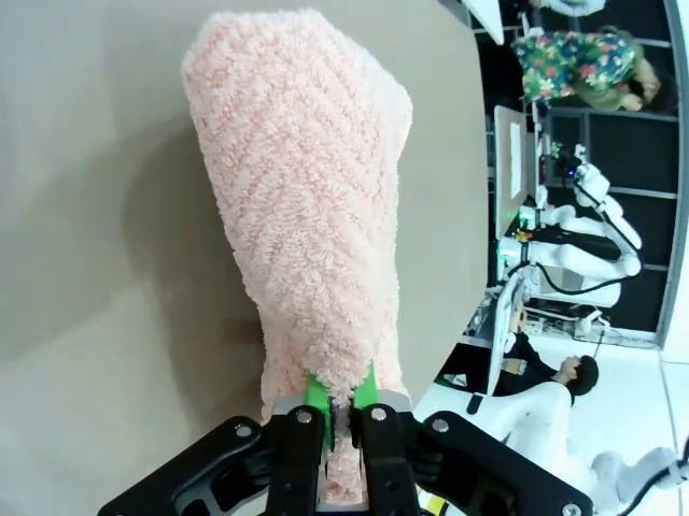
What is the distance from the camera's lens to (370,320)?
0.419 ft

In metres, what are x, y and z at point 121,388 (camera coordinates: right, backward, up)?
(-0.111, -0.167, -0.062)

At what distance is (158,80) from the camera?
0.543 feet

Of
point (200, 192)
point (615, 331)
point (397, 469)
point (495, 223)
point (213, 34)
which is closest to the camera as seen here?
point (397, 469)

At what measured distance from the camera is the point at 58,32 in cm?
11.4

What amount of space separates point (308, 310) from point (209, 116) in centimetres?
7.0

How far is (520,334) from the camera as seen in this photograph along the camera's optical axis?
2512 millimetres

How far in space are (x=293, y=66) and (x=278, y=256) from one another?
0.199 feet

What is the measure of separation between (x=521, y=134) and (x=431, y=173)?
2.081 meters

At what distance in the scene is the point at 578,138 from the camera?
3.795 metres

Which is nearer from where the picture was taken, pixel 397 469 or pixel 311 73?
pixel 397 469

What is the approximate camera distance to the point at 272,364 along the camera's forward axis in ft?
0.461

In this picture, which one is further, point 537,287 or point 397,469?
point 537,287

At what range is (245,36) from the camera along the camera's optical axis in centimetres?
10.8

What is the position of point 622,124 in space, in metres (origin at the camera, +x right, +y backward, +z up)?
(3.179, -3.420, 1.596)

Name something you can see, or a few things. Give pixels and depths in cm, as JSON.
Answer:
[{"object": "towel", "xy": [307, 204], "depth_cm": 11.8}]

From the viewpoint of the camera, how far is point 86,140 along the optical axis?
0.140 m

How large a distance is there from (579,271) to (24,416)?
1994 millimetres
